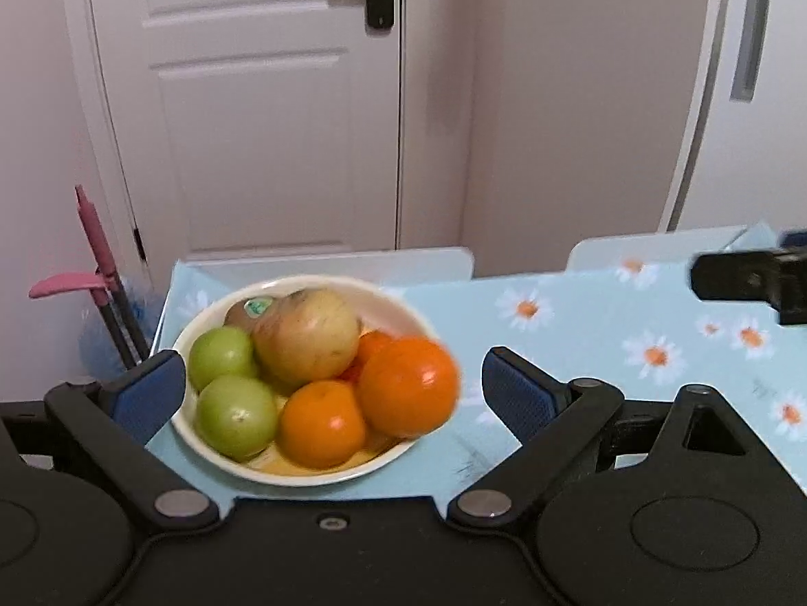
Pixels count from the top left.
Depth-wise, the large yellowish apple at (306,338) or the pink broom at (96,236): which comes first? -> The large yellowish apple
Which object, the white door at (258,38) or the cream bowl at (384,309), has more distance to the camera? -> The white door
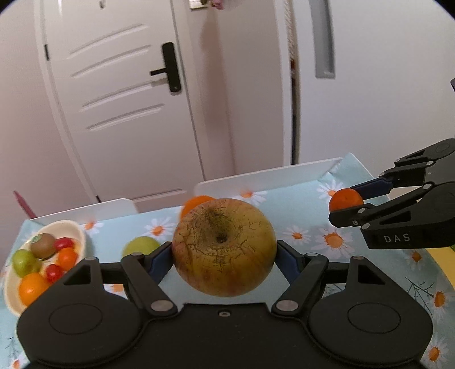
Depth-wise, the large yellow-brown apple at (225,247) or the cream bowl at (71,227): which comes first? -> The large yellow-brown apple
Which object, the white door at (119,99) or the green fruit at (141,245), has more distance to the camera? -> The white door
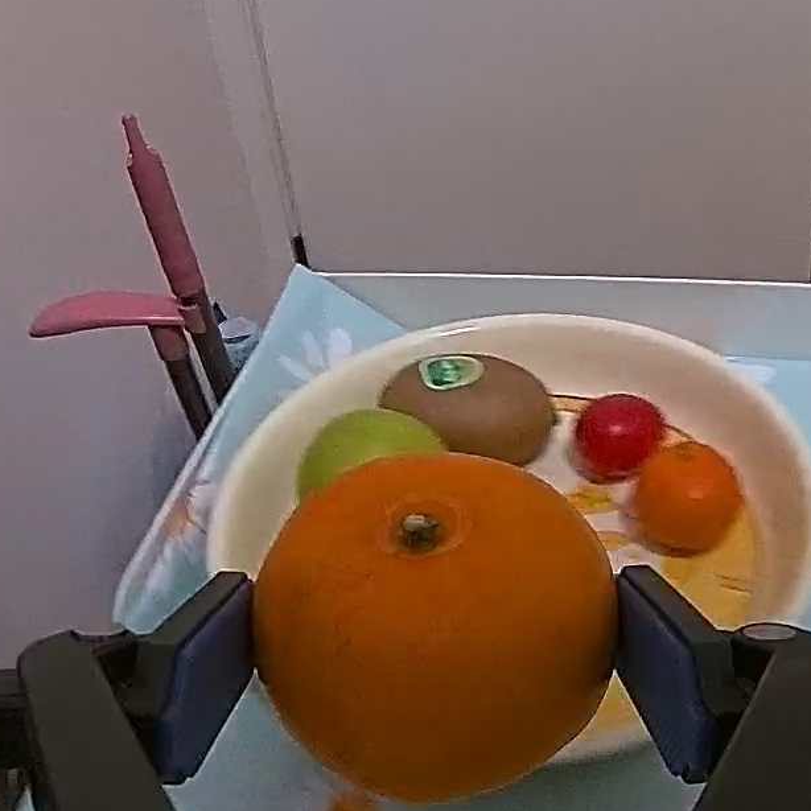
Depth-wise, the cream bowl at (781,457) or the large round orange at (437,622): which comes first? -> The large round orange
